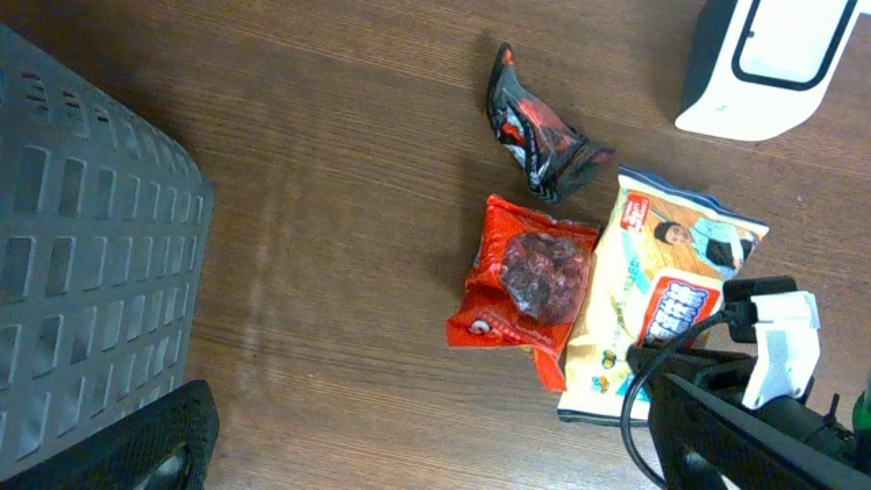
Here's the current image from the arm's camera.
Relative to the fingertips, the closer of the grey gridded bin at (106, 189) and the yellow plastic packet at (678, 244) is the grey gridded bin.
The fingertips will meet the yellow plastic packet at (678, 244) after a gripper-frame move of 184 millimetres right, 74 millimetres down and 230 millimetres forward.
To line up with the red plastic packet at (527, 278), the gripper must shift right.
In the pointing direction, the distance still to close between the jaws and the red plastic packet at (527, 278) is 237 millimetres.
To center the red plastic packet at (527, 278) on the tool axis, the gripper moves 73 millimetres right and 107 millimetres down.
